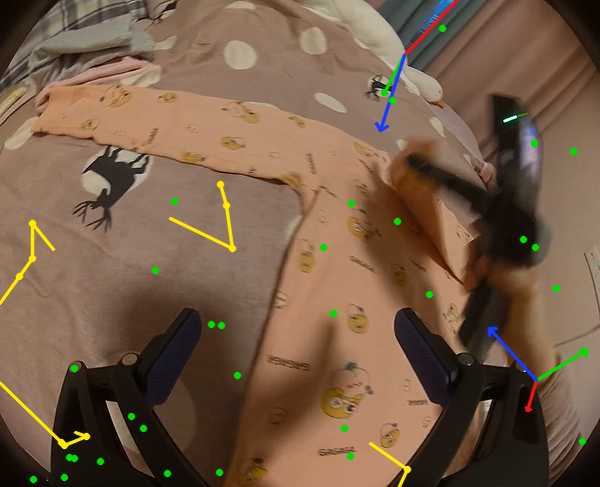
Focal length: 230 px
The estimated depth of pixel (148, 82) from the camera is 200 millimeters.
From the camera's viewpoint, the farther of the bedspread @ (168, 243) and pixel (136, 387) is the bedspread @ (168, 243).
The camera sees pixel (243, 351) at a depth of 133 millimeters.
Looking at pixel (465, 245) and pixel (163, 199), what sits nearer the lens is pixel (163, 199).
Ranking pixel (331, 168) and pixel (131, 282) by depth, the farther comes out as pixel (331, 168).
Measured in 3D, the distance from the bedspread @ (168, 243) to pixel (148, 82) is 253 millimeters.
